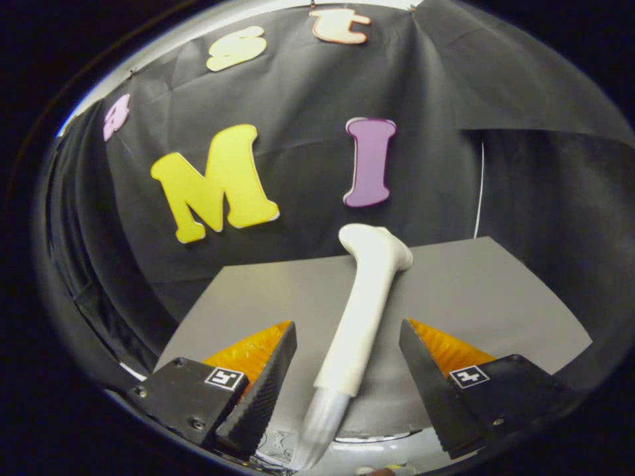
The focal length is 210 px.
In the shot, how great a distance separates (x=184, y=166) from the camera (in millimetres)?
471

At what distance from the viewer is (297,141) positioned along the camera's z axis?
0.507 meters

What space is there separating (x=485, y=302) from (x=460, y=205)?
0.511 m

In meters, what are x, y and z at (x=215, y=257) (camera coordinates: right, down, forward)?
(-0.316, 0.066, 0.602)

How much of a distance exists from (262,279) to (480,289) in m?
0.301

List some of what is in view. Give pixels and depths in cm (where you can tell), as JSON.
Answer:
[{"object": "white plastic garment steamer", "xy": [362, 311]}, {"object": "grey table", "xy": [496, 297], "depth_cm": 16.4}]

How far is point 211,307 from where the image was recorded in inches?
10.46

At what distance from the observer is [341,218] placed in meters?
0.628

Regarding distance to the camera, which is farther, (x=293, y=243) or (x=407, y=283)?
(x=293, y=243)

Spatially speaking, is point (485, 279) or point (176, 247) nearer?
point (485, 279)

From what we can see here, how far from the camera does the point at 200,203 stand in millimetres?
525

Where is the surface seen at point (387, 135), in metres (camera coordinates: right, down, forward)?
(0.187, -0.338, 0.515)

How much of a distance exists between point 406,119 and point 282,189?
1.395 ft

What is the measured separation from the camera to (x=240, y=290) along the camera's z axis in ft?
0.973

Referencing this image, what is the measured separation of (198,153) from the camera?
47.0cm

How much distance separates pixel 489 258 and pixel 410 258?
0.125 metres

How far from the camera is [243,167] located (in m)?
0.505

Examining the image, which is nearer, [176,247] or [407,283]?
[407,283]
